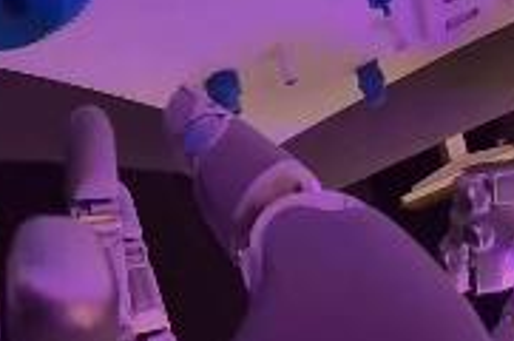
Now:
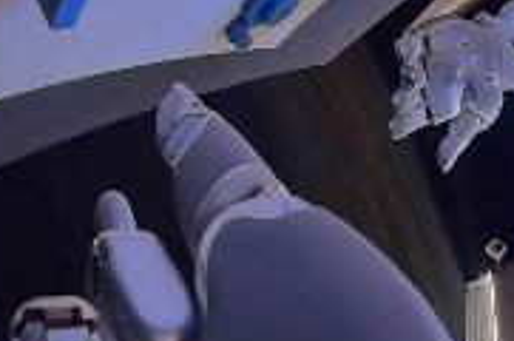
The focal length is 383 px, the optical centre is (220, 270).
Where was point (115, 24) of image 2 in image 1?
out of view
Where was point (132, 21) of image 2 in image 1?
out of view
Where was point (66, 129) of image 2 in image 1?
out of view
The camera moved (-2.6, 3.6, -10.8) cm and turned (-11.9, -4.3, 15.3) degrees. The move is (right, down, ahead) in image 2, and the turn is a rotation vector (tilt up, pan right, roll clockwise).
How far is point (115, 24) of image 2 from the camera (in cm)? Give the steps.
Same point in image 1: out of view, so can't triangulate
Estimated depth ≈ 20.0 cm
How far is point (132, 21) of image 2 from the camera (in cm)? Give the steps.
Same point in image 1: out of view, so can't triangulate
Estimated depth ≈ 21.0 cm
